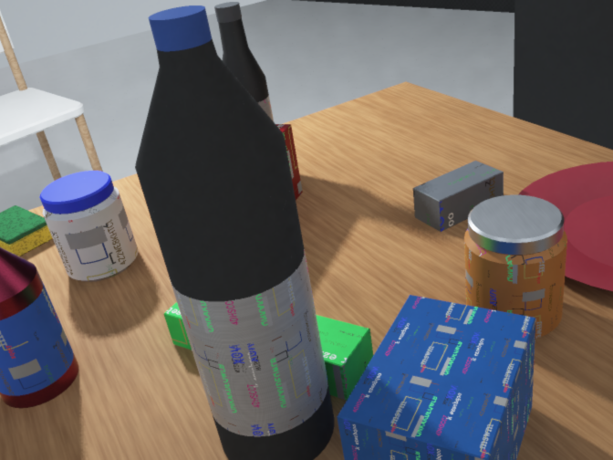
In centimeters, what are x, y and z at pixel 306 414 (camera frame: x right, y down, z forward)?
(0.0, 12.7, 44.0)

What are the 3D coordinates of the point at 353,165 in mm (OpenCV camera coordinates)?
(64, -88, 873)

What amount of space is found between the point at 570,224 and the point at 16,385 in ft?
1.80

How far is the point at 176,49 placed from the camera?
332 millimetres

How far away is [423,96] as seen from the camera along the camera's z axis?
1062 mm

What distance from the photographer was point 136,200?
880 millimetres

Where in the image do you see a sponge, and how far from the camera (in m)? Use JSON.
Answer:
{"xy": [18, 230], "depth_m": 0.792}

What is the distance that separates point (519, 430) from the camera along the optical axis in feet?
1.41

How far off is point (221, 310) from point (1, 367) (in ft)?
0.85

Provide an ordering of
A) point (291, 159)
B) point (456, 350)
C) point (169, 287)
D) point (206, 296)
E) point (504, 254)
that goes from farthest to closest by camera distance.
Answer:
point (291, 159) > point (169, 287) > point (504, 254) > point (456, 350) > point (206, 296)

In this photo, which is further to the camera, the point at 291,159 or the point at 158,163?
the point at 291,159

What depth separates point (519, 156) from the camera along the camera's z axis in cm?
82.4

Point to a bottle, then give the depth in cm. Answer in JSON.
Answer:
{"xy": [233, 248], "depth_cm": 36.1}

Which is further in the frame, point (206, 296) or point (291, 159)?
point (291, 159)

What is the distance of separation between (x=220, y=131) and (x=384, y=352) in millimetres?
184

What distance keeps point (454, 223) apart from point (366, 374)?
335mm

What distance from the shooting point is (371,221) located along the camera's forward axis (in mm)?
738

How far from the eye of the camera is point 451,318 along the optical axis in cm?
44.1

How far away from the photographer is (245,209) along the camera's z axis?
1.156 ft
